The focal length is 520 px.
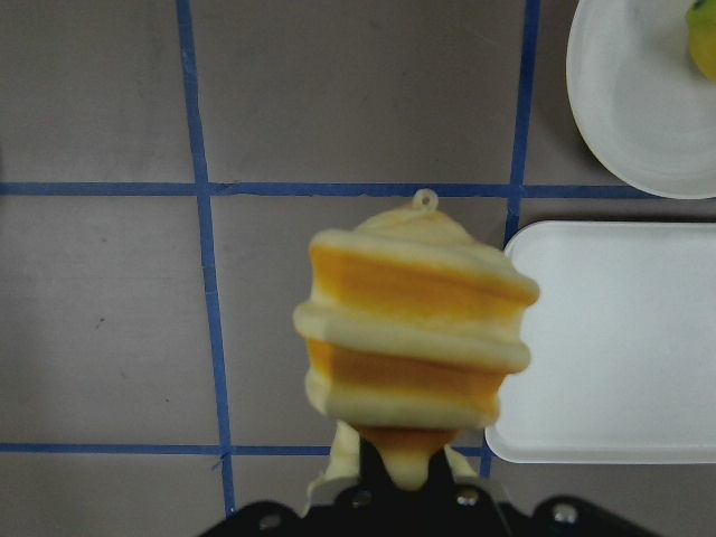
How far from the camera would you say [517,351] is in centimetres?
13.9

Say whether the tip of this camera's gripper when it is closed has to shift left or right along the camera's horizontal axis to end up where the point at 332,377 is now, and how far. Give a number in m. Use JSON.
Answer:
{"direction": "left", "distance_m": 0.019}

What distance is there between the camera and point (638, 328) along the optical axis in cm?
42.8

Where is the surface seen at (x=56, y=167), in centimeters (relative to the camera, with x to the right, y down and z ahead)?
(-22.8, -7.6, 39.0)

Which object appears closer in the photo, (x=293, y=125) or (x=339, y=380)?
(x=339, y=380)

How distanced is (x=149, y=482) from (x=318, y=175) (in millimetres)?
331

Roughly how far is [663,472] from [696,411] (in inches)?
2.71

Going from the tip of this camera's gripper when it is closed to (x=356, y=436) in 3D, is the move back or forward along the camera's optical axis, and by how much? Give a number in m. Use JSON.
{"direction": "back", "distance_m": 0.020}

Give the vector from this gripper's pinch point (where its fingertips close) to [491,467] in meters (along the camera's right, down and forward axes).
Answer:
(0.108, 0.124, 0.315)

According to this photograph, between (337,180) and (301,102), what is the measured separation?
6.1 cm

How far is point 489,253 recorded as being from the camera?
0.450ft

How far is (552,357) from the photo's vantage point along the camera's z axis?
0.44 meters

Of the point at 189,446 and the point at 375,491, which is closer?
the point at 375,491

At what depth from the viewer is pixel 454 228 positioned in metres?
0.14

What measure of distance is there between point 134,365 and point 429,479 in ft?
1.25

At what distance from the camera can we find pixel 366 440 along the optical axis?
0.14 meters

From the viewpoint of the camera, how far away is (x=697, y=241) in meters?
0.40

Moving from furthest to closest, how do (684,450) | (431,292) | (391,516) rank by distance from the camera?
(684,450)
(431,292)
(391,516)

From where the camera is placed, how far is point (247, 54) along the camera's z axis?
363mm

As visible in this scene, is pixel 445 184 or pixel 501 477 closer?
pixel 445 184

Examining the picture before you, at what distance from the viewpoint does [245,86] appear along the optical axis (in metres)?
0.37

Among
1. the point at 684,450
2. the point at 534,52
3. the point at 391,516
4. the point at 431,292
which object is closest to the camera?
the point at 391,516

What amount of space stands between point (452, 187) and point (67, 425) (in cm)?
39.6

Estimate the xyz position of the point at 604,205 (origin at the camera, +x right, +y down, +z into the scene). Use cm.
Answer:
(18.6, -4.8, 39.7)

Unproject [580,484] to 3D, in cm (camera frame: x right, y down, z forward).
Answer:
(20.4, 20.1, 48.2)

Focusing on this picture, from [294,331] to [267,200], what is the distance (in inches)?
4.39

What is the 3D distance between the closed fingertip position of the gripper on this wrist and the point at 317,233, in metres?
0.26
